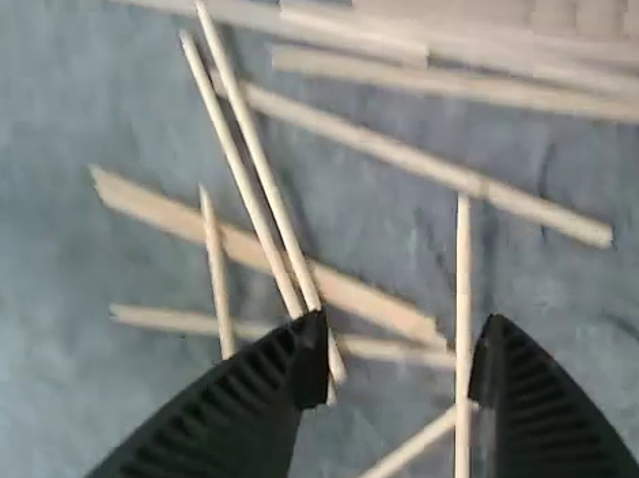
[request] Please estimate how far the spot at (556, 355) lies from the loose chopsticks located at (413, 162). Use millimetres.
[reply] 96 millimeters
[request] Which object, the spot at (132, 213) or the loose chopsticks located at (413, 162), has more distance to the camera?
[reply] the spot at (132, 213)
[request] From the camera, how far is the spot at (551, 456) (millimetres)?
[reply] 88 millimeters
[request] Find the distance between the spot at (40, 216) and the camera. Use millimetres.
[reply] 350 millimeters
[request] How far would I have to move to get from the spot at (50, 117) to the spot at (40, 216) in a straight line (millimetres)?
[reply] 55 millimeters
